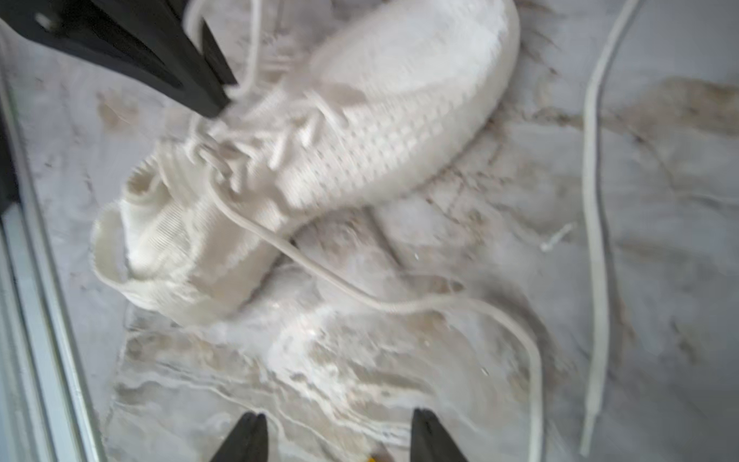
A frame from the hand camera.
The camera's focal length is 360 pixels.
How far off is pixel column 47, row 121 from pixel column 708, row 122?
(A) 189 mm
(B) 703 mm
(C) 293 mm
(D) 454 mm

(D)

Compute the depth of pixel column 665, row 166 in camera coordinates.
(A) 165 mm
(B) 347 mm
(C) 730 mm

(A)

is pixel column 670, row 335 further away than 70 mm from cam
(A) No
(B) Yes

(B)

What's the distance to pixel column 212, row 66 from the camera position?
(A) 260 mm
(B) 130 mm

(B)

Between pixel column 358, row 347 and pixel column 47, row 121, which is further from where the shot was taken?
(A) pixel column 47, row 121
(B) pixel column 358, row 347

(A)

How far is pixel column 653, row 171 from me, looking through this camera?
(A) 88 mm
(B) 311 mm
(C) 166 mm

(C)

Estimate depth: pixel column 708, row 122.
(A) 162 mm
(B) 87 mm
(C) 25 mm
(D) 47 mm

(A)

